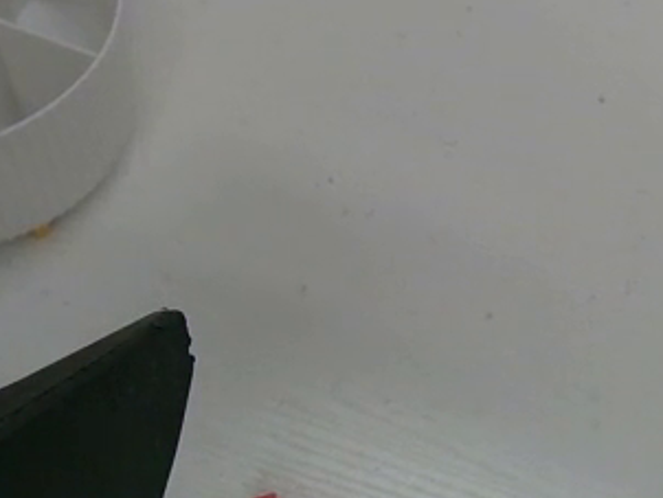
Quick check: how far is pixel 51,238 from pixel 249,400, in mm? Approximately 113 mm.
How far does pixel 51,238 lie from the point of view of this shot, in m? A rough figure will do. Roughly 0.40 m from the viewpoint.
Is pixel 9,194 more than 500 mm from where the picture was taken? no
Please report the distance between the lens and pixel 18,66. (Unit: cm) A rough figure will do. Looks like 35 cm.
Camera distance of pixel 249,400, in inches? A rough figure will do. Close to 15 in.
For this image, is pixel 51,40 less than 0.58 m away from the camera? yes
